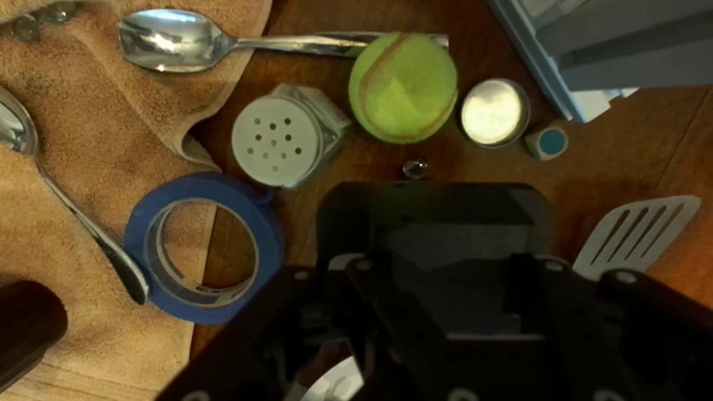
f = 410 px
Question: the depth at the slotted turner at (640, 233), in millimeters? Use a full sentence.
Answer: From the lens, the slotted turner at (640, 233) is about 257 millimeters away.

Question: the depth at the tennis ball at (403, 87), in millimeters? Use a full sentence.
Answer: From the lens, the tennis ball at (403, 87) is about 208 millimeters away.

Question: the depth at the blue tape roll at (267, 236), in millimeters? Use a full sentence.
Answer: From the lens, the blue tape roll at (267, 236) is about 281 millimeters away.

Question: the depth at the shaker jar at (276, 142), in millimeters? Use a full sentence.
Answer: From the lens, the shaker jar at (276, 142) is about 185 millimeters away.

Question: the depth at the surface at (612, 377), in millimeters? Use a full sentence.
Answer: From the lens, the surface at (612, 377) is about 74 millimeters away.

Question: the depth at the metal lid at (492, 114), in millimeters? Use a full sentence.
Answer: From the lens, the metal lid at (492, 114) is about 272 millimeters away.

